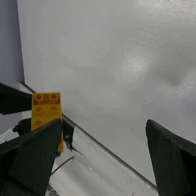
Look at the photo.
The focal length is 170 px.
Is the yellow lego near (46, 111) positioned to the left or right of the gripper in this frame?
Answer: left
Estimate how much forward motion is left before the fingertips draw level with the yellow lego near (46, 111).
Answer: ~0.026 meters
